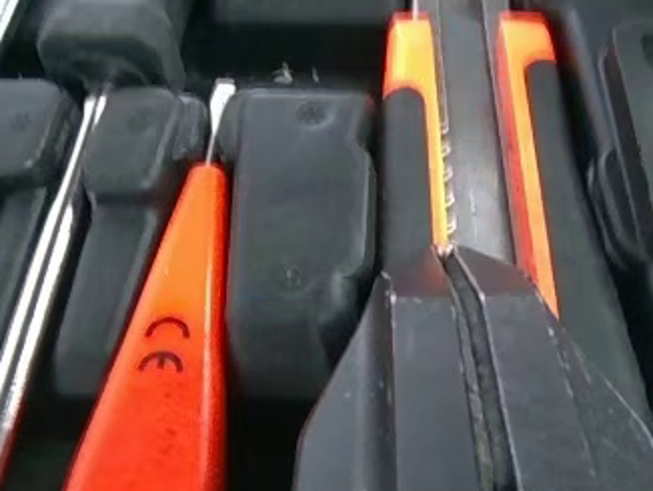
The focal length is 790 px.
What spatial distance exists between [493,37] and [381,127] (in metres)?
0.03

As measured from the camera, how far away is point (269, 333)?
0.10 meters

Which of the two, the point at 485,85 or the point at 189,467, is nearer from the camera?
the point at 189,467

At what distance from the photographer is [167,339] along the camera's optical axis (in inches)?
3.98

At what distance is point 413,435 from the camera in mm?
61

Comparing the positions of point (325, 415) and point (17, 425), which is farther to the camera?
point (17, 425)

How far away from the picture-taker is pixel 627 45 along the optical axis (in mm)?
118

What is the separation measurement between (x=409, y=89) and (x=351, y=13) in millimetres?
20

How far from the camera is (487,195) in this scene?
0.11m

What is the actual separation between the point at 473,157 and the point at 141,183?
0.158 ft

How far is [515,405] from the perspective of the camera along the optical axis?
6.3 cm

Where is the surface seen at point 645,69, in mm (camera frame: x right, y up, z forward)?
(47, 26, 115)

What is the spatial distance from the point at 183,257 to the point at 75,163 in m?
0.03

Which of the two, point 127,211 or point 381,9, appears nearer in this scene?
point 127,211

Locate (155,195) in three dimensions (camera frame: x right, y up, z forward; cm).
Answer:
(-2.4, 0.7, 11.4)

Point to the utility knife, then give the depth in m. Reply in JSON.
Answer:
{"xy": [473, 131], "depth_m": 0.121}

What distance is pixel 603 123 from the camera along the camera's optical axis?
11.5 centimetres

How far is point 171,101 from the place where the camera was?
12.2 cm
